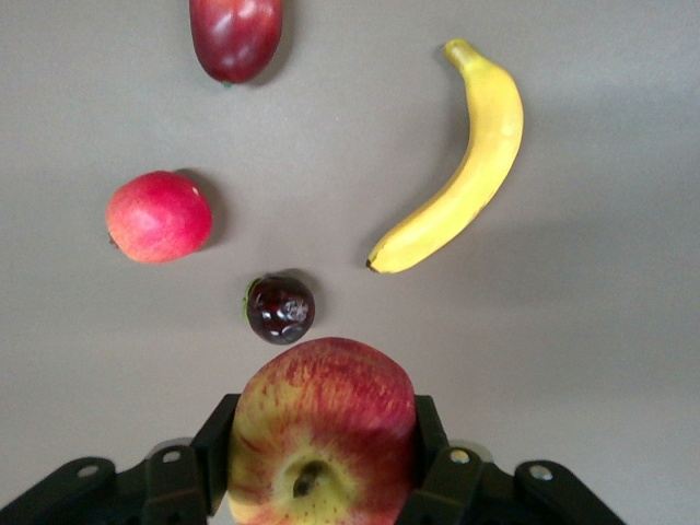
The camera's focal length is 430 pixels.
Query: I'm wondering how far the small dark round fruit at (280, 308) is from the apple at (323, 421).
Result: 242 mm
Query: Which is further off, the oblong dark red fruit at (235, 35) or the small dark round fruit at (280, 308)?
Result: the small dark round fruit
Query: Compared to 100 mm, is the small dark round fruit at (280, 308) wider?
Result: no
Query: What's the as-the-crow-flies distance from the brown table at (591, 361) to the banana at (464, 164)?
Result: 233 mm
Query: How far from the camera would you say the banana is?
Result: 327 mm
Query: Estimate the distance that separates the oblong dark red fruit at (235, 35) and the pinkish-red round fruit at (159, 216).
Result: 143 mm
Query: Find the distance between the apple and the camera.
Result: 122 mm
